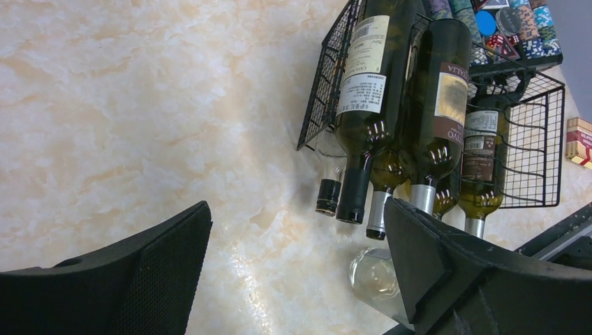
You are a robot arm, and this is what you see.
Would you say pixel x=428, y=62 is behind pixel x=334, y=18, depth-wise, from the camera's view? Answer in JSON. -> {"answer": false}
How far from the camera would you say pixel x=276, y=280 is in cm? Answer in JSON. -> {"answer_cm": 44.3}
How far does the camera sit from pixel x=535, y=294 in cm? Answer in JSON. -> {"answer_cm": 5.6}
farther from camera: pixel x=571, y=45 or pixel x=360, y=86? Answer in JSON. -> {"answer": "pixel x=571, y=45"}
